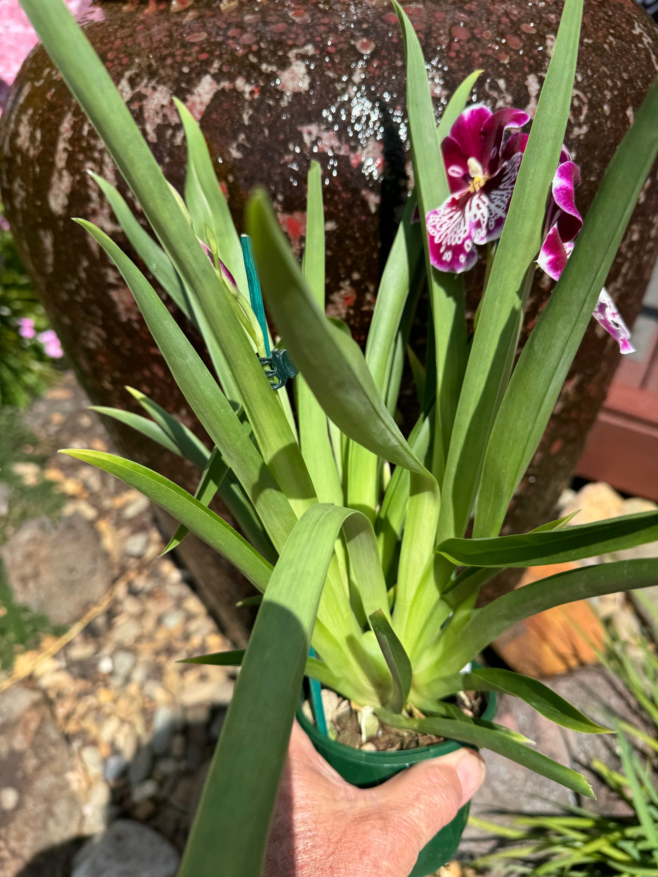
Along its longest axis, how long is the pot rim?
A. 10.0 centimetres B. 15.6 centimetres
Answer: A. 10.0 centimetres
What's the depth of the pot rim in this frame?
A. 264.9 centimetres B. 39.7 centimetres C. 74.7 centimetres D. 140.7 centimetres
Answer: B. 39.7 centimetres
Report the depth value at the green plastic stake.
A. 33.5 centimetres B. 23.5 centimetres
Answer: A. 33.5 centimetres
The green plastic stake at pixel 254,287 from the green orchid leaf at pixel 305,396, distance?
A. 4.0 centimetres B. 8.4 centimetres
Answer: B. 8.4 centimetres
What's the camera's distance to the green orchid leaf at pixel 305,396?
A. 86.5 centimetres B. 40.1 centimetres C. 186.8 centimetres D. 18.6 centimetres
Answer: B. 40.1 centimetres
